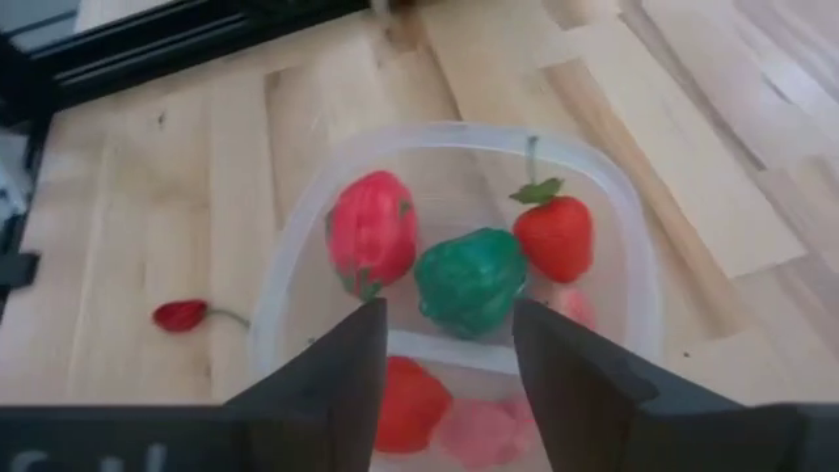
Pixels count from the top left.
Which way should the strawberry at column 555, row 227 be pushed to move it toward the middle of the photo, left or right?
Left
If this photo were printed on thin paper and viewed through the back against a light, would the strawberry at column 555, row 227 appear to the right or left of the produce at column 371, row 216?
Left
